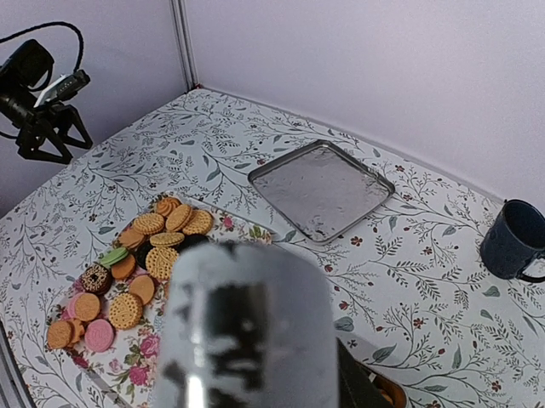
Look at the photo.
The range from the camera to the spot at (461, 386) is 0.236 m.
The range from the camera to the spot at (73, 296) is 0.325 m.
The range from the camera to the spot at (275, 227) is 0.416 m.
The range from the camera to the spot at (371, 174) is 0.482 m.
